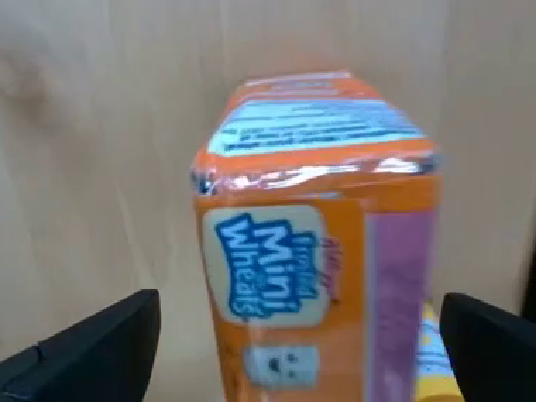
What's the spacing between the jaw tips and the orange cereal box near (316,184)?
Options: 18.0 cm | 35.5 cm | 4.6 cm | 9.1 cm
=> 4.6 cm
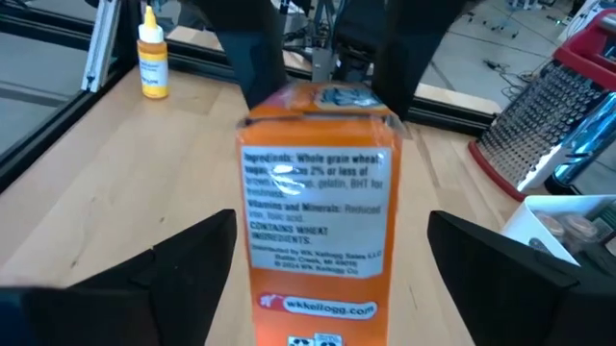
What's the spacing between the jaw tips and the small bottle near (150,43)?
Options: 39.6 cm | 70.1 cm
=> 39.6 cm
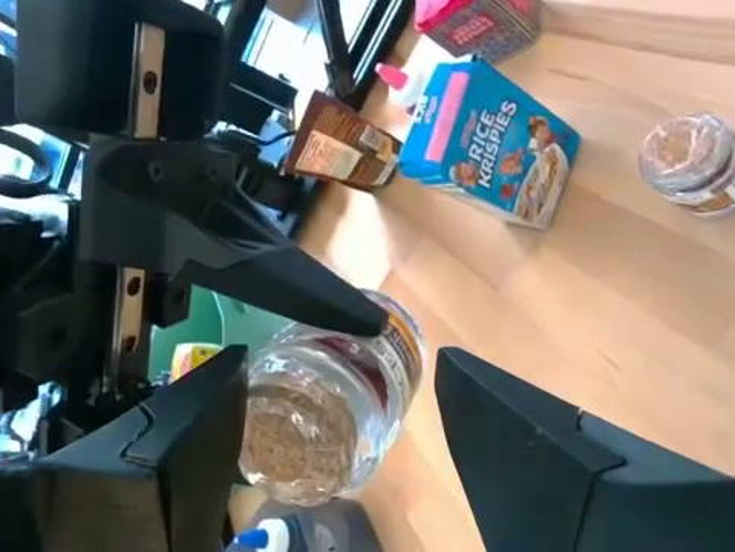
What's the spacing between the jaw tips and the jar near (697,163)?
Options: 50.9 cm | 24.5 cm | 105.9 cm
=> 24.5 cm
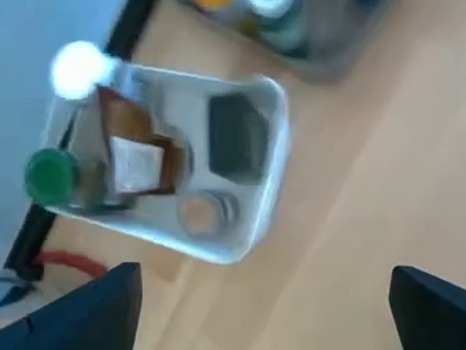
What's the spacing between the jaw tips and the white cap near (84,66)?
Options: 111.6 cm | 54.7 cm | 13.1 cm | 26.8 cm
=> 26.8 cm
